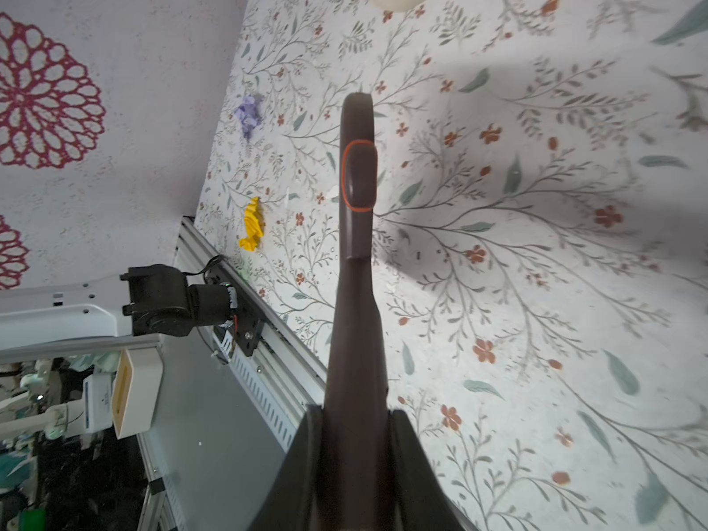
What depth would a depth sensor at the camera report for the spot at [96, 359]? [inches] Tell me briefly. Its depth is about 29.2 inches.
Which one is less deep in the scene, the spot at [254, 162] or the spot at [324, 94]? Tell me briefly. The spot at [324, 94], by the look of it.
closer to camera: the spot at [639, 134] or the spot at [336, 33]? Tell me briefly. I'd say the spot at [639, 134].
